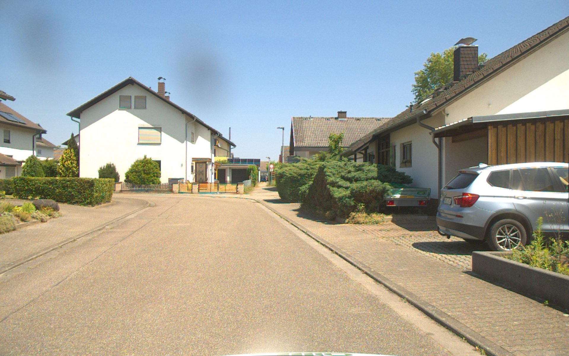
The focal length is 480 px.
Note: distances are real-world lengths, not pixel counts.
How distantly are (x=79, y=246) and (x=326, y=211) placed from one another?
9.28 metres

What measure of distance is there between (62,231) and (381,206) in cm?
1003

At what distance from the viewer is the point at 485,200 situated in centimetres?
908

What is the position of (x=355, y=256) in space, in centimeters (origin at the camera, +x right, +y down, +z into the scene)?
(128, 150, 931)

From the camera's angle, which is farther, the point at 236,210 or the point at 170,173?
the point at 170,173

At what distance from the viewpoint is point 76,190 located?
2103cm

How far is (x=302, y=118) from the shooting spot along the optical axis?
49189mm

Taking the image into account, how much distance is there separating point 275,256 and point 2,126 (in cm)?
4986

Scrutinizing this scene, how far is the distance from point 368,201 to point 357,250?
6.47 metres

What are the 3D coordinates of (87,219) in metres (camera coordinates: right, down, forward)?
(-6.95, 1.48, 16.50)

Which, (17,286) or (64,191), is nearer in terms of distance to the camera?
(17,286)

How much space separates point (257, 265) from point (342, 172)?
9.61 m

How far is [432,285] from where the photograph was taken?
6723 millimetres

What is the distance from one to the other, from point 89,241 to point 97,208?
10.0m

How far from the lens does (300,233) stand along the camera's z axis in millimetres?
13289

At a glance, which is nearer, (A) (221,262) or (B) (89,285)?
(B) (89,285)

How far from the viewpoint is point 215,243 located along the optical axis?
435 inches

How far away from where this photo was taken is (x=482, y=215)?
902 cm

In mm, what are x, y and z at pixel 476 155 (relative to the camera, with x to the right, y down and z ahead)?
(6068, -624, 15542)

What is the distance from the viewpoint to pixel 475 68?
68.7 ft

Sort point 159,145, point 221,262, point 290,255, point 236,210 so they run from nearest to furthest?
point 221,262
point 290,255
point 236,210
point 159,145

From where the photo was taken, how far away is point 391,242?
35.4 ft

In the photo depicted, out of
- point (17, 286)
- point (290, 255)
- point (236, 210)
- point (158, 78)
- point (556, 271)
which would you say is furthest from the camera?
point (158, 78)
